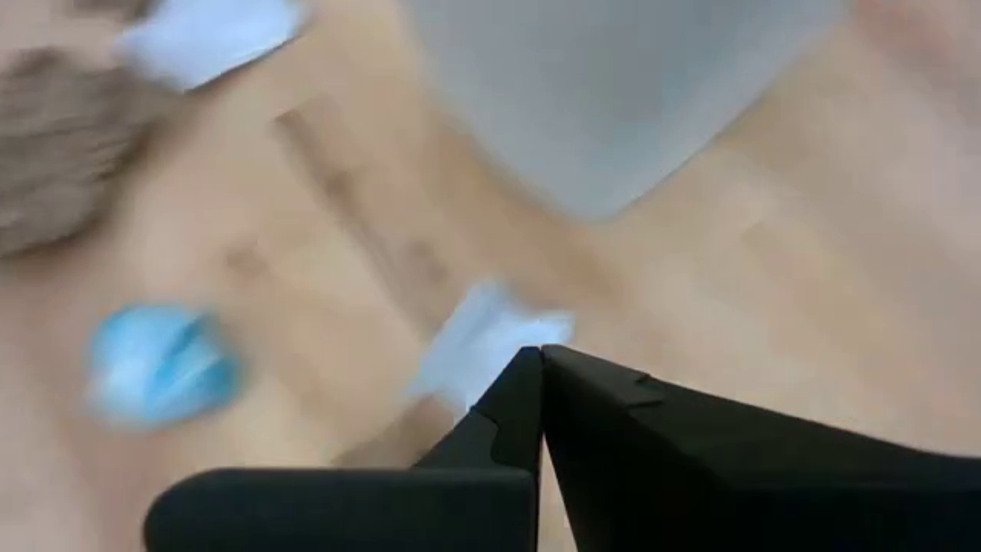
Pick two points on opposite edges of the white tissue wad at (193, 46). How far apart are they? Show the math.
Actual span ≈ 9.3 cm
Edges: (117, 46), (278, 46)
Span in the image = 278 - 117 = 161 px
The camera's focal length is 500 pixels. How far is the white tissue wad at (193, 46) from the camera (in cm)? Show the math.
Depth = focal length · actual span / span in the image = 500 · 9.3 / 161 = 28.9 cm
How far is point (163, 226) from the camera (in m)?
0.252
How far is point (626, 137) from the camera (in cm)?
25.2
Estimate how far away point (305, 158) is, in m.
0.258
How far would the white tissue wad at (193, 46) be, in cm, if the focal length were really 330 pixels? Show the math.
Depth = focal length · actual span / span in the image = 330 · 9.3 / 161 = 19.1 cm
